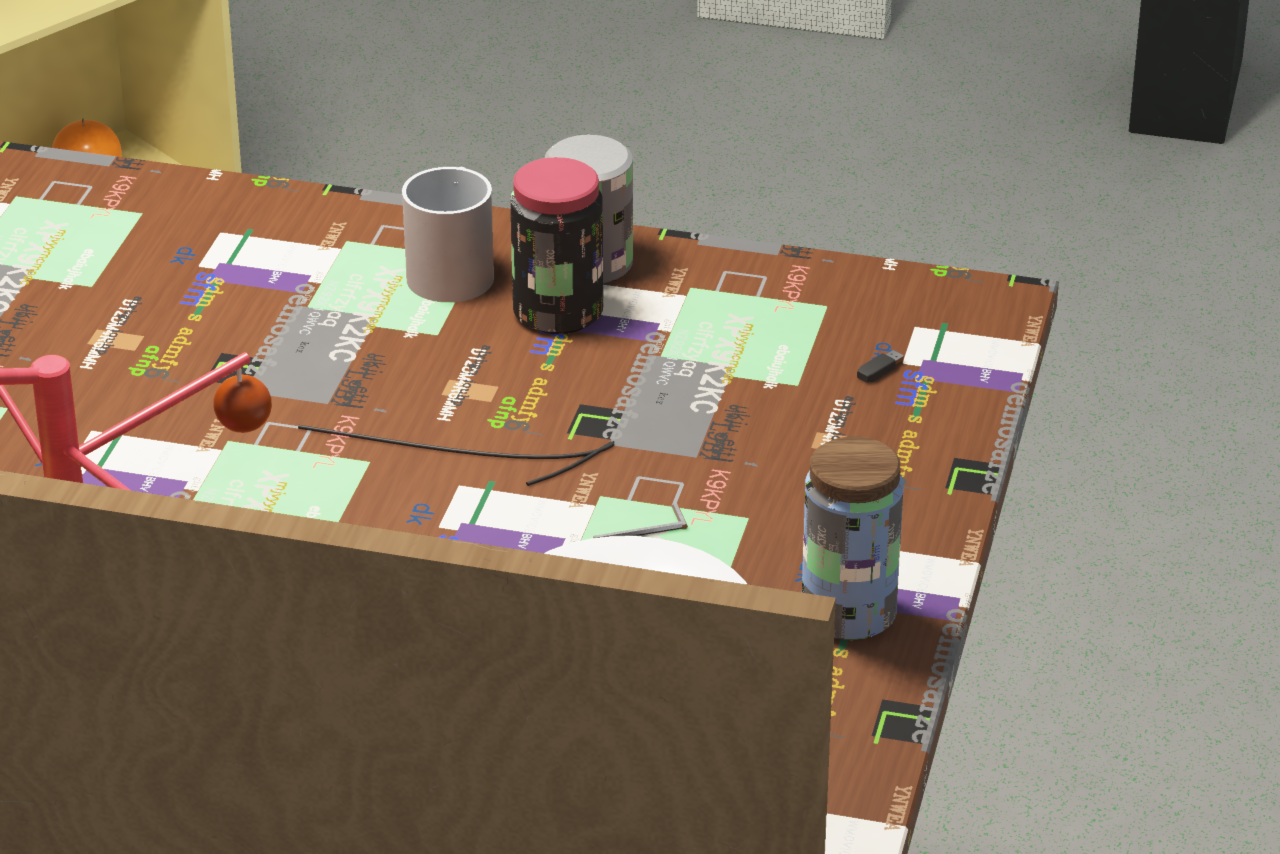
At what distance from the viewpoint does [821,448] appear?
8.222 feet

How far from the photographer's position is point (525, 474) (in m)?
2.720

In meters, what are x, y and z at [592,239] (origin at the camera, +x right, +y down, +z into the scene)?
(-0.039, -0.154, 2.837)

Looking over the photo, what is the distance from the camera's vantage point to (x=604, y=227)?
2.905 meters

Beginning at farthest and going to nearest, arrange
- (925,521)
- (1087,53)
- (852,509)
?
1. (1087,53)
2. (925,521)
3. (852,509)

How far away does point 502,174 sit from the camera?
475.4 centimetres

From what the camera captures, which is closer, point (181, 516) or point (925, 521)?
point (181, 516)

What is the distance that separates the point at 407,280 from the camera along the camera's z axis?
293.8cm

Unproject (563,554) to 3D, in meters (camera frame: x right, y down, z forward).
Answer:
(-0.058, 0.096, 2.611)

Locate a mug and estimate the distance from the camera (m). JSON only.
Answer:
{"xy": [448, 234], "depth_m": 2.881}

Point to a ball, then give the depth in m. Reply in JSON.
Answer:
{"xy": [242, 404], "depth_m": 2.527}

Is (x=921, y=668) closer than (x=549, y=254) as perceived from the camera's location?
Yes

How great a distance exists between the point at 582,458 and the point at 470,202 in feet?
1.035

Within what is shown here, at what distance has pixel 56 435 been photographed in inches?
95.90

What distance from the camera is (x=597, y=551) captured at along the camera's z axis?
2616 mm

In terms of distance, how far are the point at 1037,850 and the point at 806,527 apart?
122.0 cm

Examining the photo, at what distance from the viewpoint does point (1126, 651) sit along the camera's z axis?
391.0 cm

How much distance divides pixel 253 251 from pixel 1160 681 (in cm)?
134.2

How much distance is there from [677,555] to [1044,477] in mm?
1636
